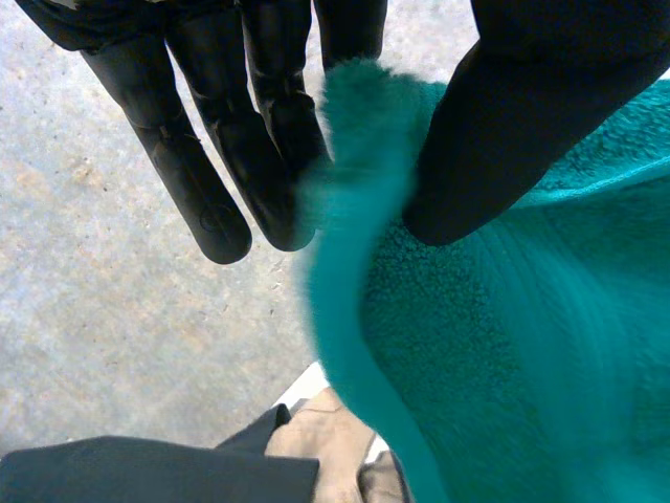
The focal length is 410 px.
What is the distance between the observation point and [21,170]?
0.509 metres

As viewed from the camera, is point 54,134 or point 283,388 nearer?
point 54,134

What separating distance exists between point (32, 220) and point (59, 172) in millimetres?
69

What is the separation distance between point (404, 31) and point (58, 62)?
48.9 cm

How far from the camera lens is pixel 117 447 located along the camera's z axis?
304 mm

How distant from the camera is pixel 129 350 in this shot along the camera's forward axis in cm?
55.2

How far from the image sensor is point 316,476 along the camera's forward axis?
312mm

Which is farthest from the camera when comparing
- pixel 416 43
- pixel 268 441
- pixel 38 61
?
pixel 416 43

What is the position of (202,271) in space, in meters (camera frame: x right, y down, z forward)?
(-0.187, 0.024, 0.574)

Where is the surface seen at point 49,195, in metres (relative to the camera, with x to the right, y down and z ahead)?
(-0.365, -0.076, 0.518)

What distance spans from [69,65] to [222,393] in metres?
0.479

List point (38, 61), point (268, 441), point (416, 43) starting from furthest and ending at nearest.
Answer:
point (416, 43) → point (38, 61) → point (268, 441)

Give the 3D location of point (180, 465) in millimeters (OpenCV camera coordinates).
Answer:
(-114, 154, 299)

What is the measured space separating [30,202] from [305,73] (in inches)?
15.90

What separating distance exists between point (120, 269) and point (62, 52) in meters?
0.283

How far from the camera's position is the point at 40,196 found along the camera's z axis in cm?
51.6

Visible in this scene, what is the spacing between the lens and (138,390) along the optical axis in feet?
1.829

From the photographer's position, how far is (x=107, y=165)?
0.535 meters

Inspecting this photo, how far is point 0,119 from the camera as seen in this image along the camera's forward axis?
0.500 metres

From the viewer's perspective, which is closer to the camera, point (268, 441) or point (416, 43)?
point (268, 441)

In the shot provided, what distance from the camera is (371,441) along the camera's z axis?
0.320 metres

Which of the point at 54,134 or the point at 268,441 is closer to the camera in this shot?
the point at 268,441

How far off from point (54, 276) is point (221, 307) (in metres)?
0.213
